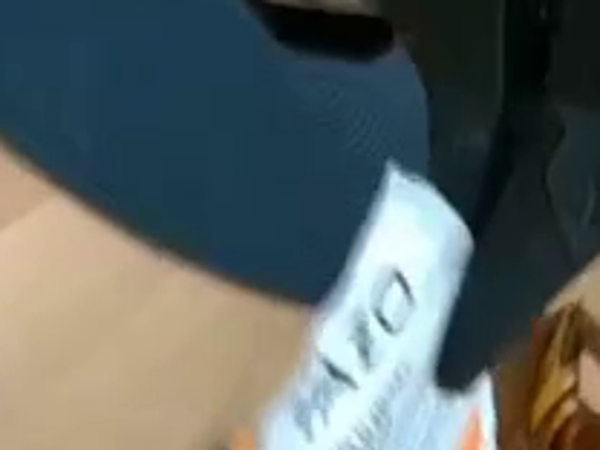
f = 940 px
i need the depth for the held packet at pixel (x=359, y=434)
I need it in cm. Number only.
15.0

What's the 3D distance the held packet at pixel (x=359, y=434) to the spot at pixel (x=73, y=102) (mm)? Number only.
240

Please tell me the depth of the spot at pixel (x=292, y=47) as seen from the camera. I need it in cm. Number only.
25.9

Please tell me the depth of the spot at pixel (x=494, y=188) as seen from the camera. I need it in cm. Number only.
17.6

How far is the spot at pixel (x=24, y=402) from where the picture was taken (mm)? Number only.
269

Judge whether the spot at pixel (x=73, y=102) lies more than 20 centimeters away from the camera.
Yes

